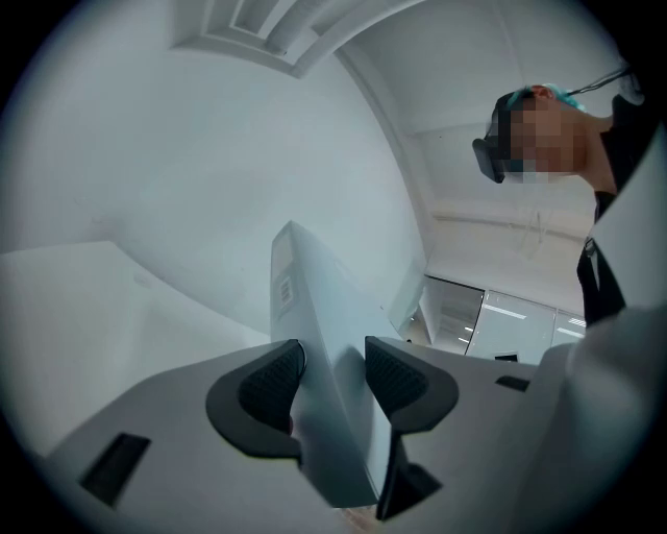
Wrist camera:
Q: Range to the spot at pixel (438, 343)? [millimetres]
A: About 5301 mm.
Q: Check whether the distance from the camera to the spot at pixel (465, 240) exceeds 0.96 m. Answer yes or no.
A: Yes.
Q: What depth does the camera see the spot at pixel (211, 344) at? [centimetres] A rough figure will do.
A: About 45 cm.
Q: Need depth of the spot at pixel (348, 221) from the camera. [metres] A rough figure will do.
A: About 1.03 m.
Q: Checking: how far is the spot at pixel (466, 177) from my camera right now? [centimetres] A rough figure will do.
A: About 167 cm.
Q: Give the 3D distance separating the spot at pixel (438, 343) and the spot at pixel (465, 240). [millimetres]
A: About 5239 mm.
